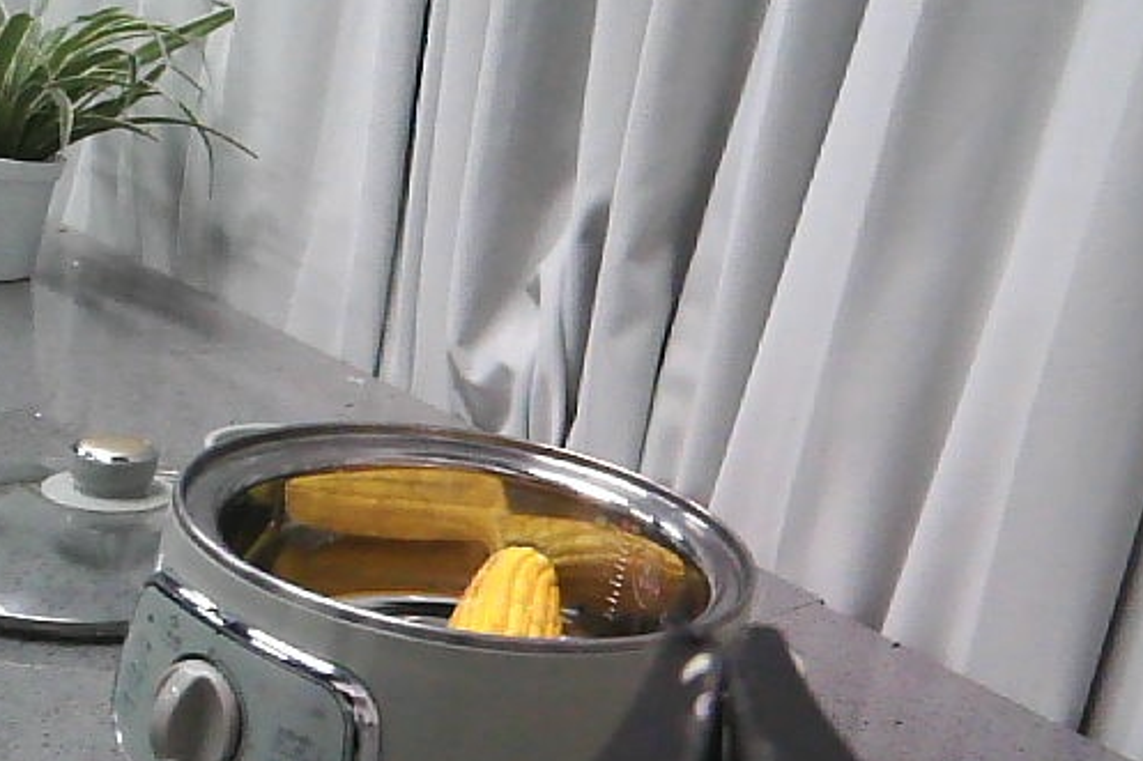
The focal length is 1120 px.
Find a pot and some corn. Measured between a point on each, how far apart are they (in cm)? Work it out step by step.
Pot: pixel (346, 759), depth ≈ 36.1 cm
Corn: pixel (509, 598), depth ≈ 49.4 cm
Offset in the image plane ≈ 3.7 cm
Depth offset = 49.4 - 36.1 = 13.3 cm
Straight-line distance = √(offset in the image plane² + depth offset²) = √(3.7² + 13.3²) = 13.8 cm
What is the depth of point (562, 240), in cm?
104.7
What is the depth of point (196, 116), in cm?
136.0
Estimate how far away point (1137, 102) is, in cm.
68.3
